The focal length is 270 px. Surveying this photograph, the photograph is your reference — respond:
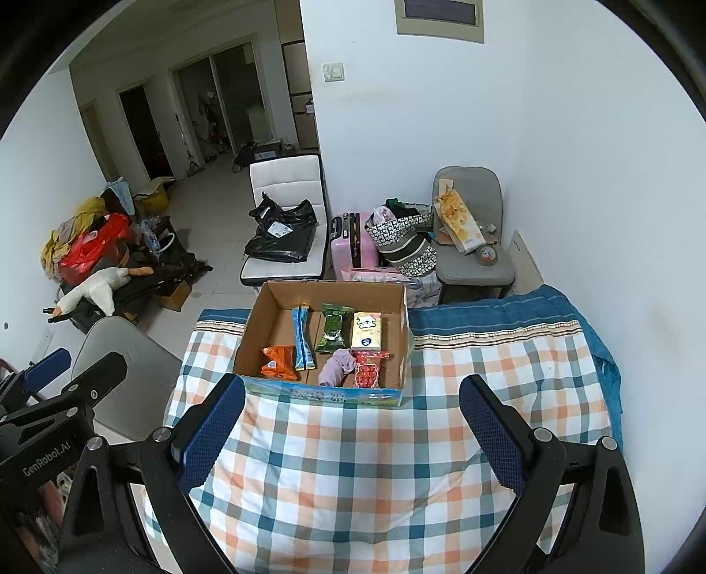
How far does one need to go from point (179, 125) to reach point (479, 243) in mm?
4569

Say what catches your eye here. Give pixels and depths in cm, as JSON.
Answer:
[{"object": "open cardboard box", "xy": [254, 327], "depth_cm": 57.3}, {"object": "red packet", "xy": [369, 370], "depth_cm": 53.7}, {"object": "white tissue pack", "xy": [366, 331], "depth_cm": 57.8}, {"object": "orange packet", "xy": [278, 362], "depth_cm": 54.9}, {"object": "blue packet", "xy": [302, 338], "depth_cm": 60.2}, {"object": "purple cloth", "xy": [336, 367], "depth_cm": 54.1}]

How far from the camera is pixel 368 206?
4.606 feet

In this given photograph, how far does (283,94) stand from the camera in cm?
286.5

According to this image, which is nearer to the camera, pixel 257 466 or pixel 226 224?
pixel 257 466

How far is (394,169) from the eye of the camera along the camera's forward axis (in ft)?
4.030

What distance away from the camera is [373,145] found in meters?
1.146

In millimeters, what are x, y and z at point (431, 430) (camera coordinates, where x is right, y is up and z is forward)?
(158, -258, 472)

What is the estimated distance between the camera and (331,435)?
483mm

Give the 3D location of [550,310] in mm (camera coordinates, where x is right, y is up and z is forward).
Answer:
(527, -33, 577)

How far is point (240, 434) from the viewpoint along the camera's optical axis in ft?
1.581

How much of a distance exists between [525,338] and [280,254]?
107.3 cm

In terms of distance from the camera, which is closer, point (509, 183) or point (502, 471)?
point (502, 471)

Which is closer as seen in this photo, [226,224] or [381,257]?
[381,257]

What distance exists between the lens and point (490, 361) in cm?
54.5

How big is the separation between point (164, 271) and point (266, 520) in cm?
175.9

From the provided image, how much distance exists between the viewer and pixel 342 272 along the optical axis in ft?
4.288

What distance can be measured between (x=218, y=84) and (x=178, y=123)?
90.4cm
